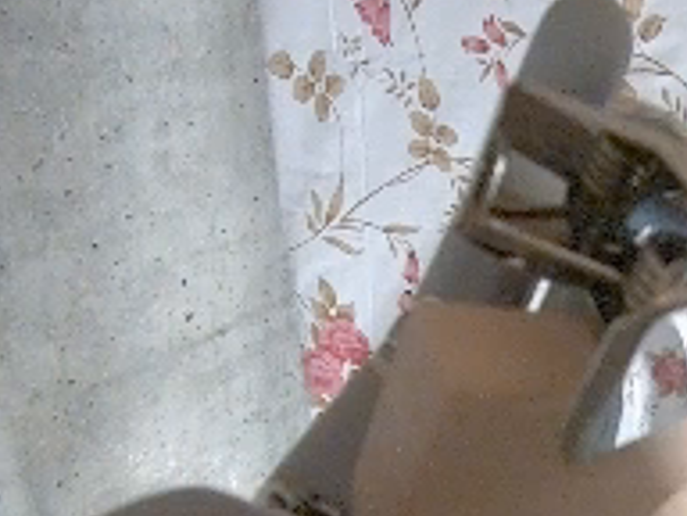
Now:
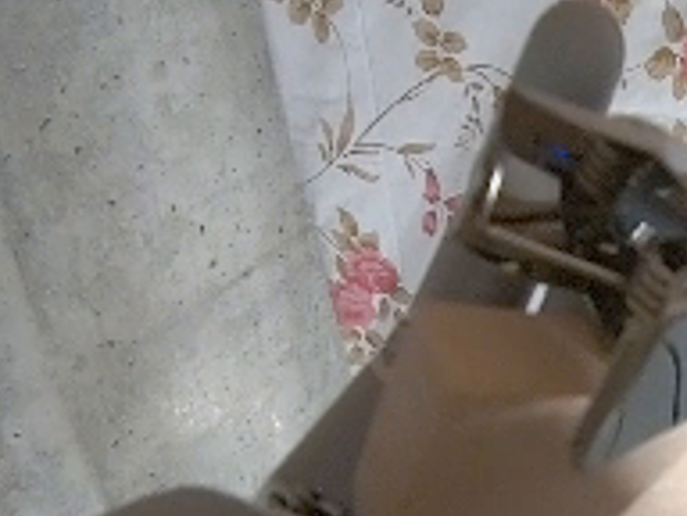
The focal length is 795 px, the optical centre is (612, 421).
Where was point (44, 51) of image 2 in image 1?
[49, 98]
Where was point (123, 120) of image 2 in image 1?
[118, 170]
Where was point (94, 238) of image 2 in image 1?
[71, 278]
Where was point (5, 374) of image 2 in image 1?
out of view
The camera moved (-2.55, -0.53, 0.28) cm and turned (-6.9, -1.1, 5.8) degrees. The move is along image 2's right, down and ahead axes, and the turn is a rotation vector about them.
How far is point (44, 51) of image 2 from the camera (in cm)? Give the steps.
Match in image 1: (49, 98)
Lens distortion: small, but non-square pixels can throw off triangulation
Estimated depth ~ 57.4 cm
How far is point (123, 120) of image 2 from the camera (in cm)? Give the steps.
Match in image 1: (118, 170)
Lens distortion: small, but non-square pixels can throw off triangulation
Estimated depth ~ 65.2 cm
